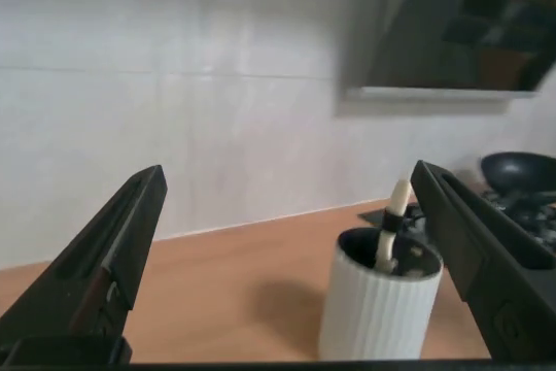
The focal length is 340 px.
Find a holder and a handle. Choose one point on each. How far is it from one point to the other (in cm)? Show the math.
Holder: pixel (380, 309), depth: about 44.6 cm
Handle: pixel (395, 211), depth: about 42.4 cm
Gap in the image plane: about 13.2 cm
Depth gap = 44.6 - 42.4 = 2.2 cm
Distance = sqrt(gap in the image plane^2 + depth gap^2) = sqrt(13.2^2 + 2.2^2) = 13.4 cm
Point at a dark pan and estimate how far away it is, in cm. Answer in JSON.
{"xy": [534, 175], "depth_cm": 120.2}
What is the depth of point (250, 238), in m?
0.881
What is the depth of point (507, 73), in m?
1.098
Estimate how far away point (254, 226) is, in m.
0.957
